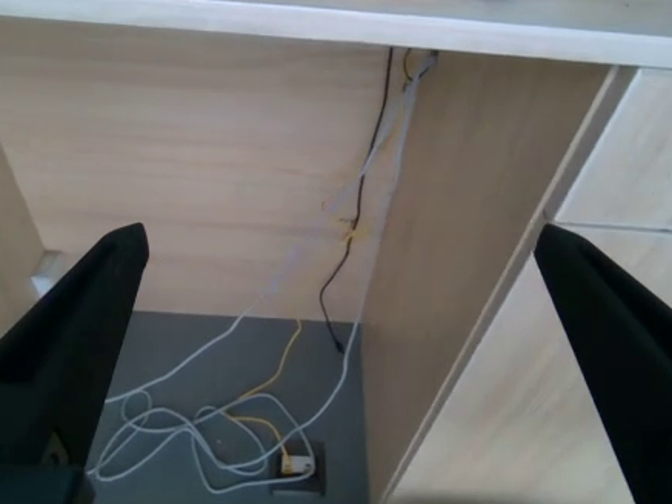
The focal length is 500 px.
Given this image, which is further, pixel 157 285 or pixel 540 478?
pixel 157 285

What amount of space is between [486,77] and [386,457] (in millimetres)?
644

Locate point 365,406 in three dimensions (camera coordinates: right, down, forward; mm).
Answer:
(64, 341, 1135)

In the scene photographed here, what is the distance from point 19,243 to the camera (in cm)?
99.8

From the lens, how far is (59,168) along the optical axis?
96.7cm

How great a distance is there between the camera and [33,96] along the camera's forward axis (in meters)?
0.863

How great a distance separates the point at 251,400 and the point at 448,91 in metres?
0.766

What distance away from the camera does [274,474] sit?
104.8 cm

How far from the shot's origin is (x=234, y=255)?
3.726ft

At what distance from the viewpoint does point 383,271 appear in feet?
3.400

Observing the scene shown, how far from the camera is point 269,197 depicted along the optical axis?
1023mm

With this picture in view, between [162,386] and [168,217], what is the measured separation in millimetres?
381

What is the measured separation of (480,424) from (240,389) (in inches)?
24.28

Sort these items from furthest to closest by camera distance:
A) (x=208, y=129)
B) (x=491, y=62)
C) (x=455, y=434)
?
(x=208, y=129) → (x=455, y=434) → (x=491, y=62)

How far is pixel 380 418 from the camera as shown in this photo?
986 mm

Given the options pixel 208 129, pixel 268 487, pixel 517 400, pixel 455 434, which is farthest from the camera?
pixel 268 487

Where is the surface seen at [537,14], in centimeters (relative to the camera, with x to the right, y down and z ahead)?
(12.3, -14.5, 32.9)

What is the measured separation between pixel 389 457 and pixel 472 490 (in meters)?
0.142

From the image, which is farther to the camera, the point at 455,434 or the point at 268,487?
the point at 268,487

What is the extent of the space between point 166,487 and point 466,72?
0.925m

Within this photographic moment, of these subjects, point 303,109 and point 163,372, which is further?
point 163,372

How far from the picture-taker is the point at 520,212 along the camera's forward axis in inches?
18.84

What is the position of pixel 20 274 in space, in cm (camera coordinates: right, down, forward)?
(-62.6, 4.6, 100.9)
